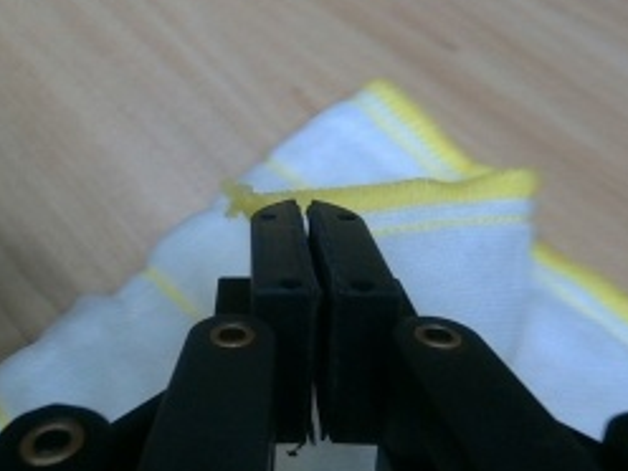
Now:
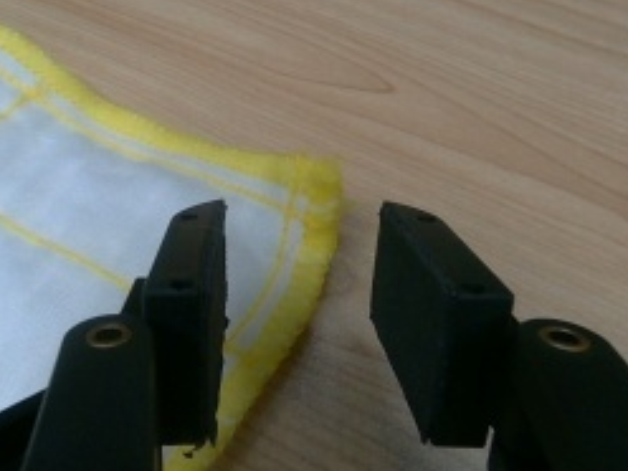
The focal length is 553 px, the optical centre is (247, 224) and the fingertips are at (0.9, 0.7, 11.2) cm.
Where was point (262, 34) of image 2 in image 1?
[593, 132]
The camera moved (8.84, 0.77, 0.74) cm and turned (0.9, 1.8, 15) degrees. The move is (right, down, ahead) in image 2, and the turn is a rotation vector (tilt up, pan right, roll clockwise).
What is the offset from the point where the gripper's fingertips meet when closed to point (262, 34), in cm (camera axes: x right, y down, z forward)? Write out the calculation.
Match in image 1: (593, 132)
Lens distortion: small
Corrected for the turn = (593, 132) rotated by (-0.9, -1.8, -15) degrees = (535, 60)
Disparity in x = 535 − 262 = 273 px
Pixels from centre = 535 − 247 = 288 px
Depth = (focal length × move right − pixels from centre × move ahead) / disparity = (553 × 8.84 − 288 × 0.74) / 273 = (4888.52 − 213.12) / 273 = 4675.4 / 273 = 17.1 cm
Right of the camera = (x − centre x) × depth / focal length = (262 − 247) × 17.1 / 553 = 0.5 cm
Down from the camera = (y − centre y) × depth / focal length = (34 − 224) × 17.1 / 553 = -5.9 cm
Offset = (right, down, depth) − fingertips = (0.5, -5.9, 17.1) − (0.9, 0.7, 11.2) = (-0.4, -6.6, 5.9) cm
Between the fingers? no
